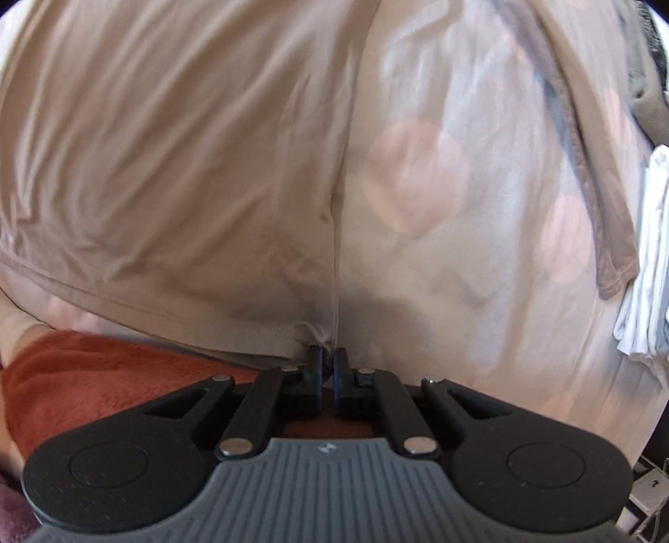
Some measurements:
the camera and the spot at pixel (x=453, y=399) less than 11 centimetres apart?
yes
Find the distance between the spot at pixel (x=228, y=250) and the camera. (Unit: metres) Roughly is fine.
The camera is 0.16 metres from the spot at pixel (x=228, y=250).
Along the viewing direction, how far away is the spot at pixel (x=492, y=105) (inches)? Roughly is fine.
Roughly 7 inches from the viewpoint.
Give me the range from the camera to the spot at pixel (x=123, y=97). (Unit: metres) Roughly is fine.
I'd estimate 0.14 metres.
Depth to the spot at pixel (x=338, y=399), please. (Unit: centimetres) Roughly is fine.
Estimated at 9 centimetres.
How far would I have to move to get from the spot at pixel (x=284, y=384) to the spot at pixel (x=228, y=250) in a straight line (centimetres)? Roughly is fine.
That's roughly 10 centimetres.
